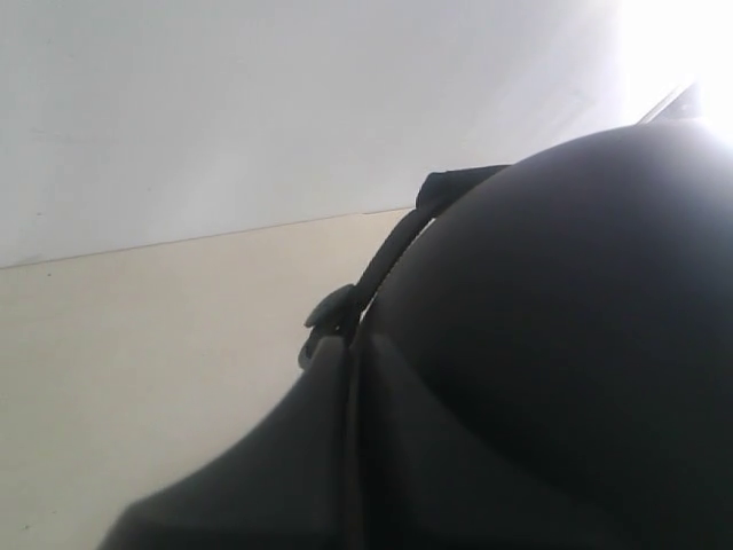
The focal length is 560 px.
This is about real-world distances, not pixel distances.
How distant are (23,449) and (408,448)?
475 mm

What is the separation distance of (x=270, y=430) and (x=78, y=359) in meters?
0.522

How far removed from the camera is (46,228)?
0.535 m

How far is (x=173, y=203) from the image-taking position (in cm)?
60.4

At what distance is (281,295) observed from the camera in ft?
2.385

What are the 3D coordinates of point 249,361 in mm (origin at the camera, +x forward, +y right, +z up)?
(617, -126, -122)

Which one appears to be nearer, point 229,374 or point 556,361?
point 556,361

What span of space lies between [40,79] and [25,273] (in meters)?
0.227

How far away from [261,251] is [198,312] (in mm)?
169

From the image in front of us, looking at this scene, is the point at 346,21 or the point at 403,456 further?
the point at 346,21

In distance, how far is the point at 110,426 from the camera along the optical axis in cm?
49.8

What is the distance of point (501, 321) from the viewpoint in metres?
0.098

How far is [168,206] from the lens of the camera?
0.605 m

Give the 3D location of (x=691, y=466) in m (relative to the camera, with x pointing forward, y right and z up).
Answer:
(0.076, 0.043, -0.029)

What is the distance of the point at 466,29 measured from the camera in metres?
0.644

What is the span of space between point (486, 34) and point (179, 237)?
0.433 meters

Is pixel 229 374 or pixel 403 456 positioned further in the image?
pixel 229 374

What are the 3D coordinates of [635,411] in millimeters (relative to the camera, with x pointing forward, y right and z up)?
(81, 39, -23)

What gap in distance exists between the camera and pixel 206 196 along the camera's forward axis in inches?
24.60

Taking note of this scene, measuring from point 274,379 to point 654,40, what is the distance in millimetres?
807

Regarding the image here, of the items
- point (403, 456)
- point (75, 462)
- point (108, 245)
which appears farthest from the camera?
point (108, 245)

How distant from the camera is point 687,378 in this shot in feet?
0.262

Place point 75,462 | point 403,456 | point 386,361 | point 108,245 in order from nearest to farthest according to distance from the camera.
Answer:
point 403,456
point 386,361
point 75,462
point 108,245
